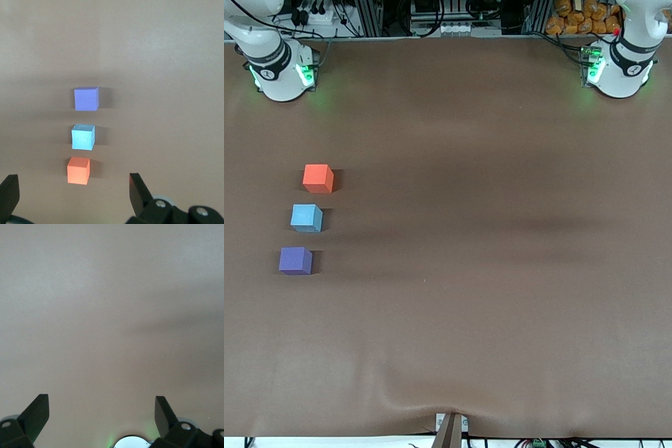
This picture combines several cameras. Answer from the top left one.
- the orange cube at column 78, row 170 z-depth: 0.587m
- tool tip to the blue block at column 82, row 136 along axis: 0.379m
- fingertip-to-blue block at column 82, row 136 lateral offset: 0.003m right
